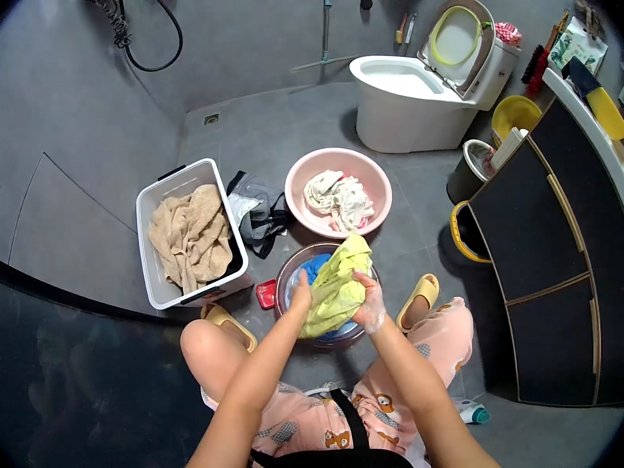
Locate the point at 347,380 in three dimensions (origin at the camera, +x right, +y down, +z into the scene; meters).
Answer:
(0.140, 0.546, 0.775)

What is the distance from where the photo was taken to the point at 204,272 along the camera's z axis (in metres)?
0.697

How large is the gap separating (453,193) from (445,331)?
0.796 meters

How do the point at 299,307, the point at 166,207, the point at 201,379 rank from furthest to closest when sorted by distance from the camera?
the point at 166,207 > the point at 299,307 > the point at 201,379

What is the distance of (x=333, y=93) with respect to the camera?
1.318 metres

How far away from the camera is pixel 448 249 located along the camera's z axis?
3.008ft

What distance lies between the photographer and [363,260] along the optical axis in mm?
471

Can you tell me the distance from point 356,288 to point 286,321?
5.76 inches

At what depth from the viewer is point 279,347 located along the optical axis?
0.384 meters

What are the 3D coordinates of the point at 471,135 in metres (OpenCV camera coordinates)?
(0.890, -0.547, 1.037)

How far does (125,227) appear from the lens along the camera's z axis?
59.8 cm

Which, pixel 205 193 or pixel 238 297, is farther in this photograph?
pixel 238 297

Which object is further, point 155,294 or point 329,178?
point 329,178

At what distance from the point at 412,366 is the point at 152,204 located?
2.997 feet

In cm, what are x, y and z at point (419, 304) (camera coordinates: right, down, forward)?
(37.0, 24.0, 73.9)

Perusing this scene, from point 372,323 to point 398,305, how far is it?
47.9 cm

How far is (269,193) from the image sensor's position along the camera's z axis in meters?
0.947

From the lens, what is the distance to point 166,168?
38.29 inches

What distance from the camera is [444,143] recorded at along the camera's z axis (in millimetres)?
1097

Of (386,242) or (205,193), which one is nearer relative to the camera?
(205,193)

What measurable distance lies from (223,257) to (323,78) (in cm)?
128.5

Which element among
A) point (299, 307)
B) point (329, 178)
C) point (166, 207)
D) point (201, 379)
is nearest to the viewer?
point (201, 379)

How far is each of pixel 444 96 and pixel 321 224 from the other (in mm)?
796
